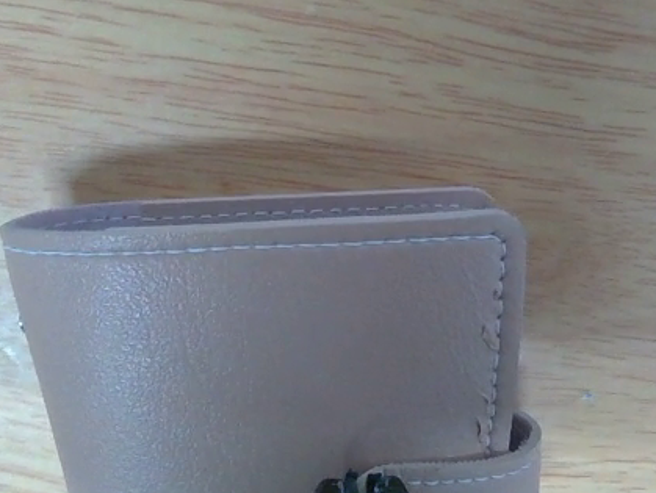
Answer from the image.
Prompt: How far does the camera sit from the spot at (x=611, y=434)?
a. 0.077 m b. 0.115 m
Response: b

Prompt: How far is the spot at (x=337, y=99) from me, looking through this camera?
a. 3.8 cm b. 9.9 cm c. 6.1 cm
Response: b

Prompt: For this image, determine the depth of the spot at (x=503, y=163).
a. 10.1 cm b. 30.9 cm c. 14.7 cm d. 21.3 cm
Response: a

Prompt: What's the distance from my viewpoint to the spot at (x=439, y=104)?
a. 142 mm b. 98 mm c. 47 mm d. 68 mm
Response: b

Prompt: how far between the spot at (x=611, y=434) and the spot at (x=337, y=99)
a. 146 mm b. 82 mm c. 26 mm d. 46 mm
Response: b

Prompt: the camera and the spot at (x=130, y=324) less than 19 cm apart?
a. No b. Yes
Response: b

